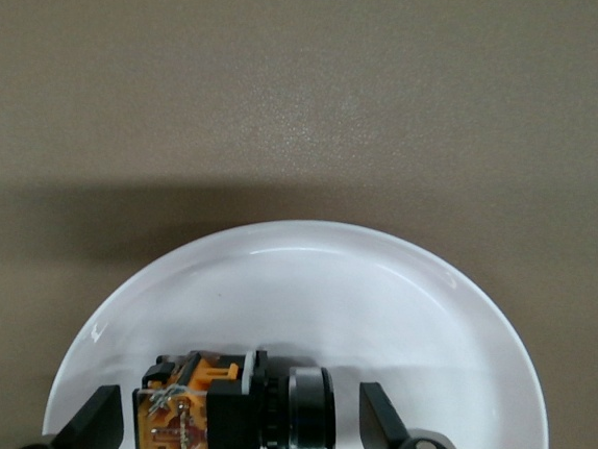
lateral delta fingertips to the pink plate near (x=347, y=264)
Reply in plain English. 1.6 inches to the right.
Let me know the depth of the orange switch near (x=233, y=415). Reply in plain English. Maybe 5.2 inches.
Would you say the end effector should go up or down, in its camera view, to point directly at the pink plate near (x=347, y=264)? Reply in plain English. Up.
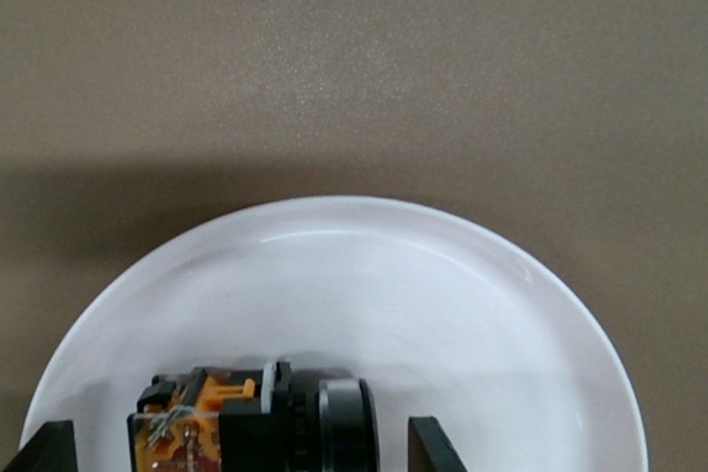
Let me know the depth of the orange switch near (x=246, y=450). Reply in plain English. Maybe 5.9 inches.
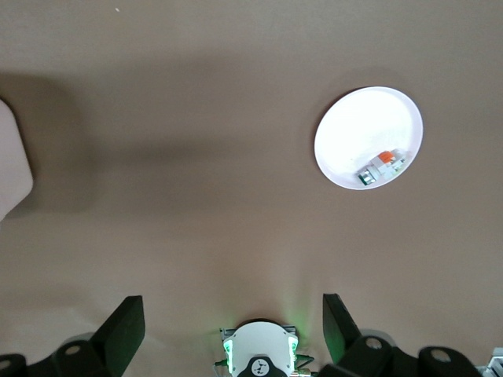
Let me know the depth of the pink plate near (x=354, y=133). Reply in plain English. Maybe 20.9 inches.
